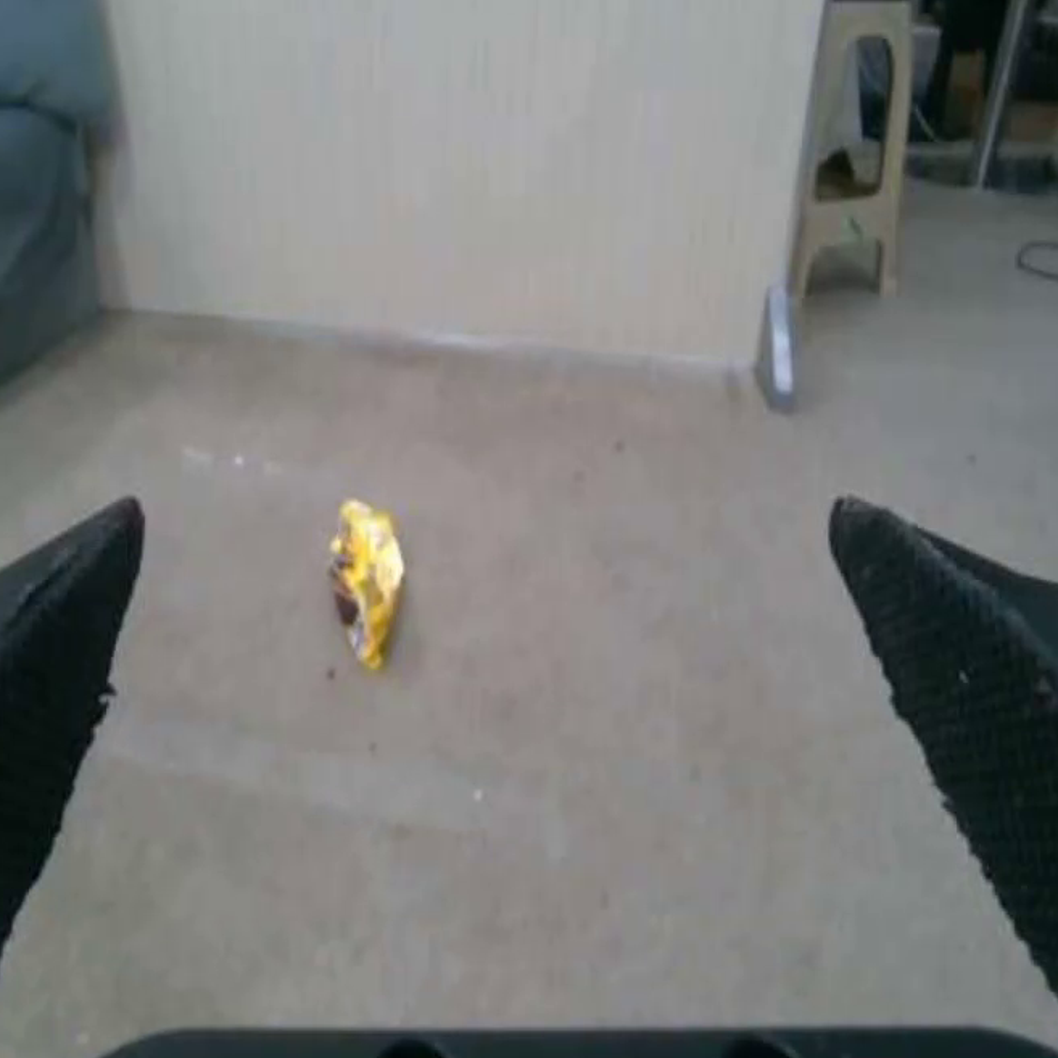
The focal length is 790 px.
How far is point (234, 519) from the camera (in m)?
0.96
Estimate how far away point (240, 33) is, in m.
1.32
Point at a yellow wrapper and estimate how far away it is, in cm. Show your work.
Pixel: (364, 553)
Endpoints: (332, 584), (400, 584)
Apparent size = 400 - 332 = 68 px
Real size ≈ 7.3 cm
Depth = focal length * real size / apparent size = 790 * 7.3 / 68 = 84.8 cm
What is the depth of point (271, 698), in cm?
72.3
